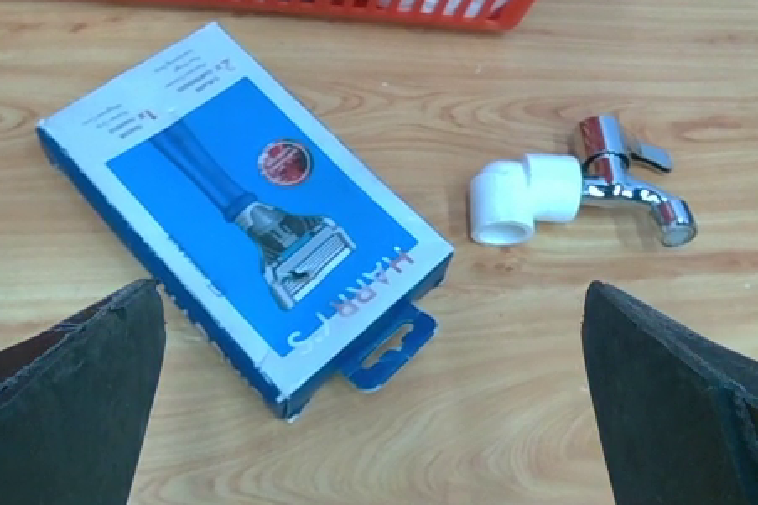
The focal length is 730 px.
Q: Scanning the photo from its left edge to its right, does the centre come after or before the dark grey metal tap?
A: before
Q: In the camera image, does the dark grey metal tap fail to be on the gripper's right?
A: no
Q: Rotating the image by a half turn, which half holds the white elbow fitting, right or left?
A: left
